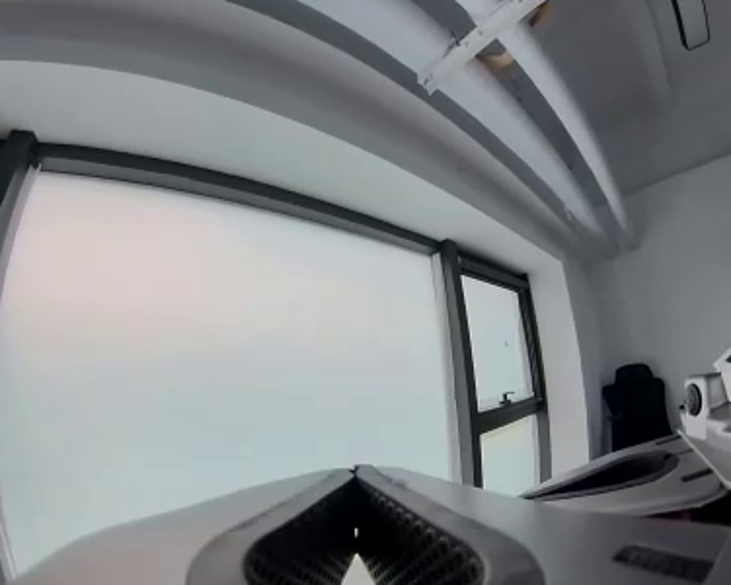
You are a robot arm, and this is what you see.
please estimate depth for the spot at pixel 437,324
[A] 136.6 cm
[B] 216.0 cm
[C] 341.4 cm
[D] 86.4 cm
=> [A] 136.6 cm
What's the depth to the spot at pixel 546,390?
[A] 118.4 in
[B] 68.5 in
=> [B] 68.5 in
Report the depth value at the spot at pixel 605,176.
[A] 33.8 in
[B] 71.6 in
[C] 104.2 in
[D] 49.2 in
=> [D] 49.2 in
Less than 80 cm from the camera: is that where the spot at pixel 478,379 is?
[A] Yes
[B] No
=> [B] No
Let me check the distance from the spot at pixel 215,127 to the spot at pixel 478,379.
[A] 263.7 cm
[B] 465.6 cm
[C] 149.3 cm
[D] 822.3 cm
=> [C] 149.3 cm
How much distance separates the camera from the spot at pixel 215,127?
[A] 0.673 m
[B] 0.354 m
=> [A] 0.673 m
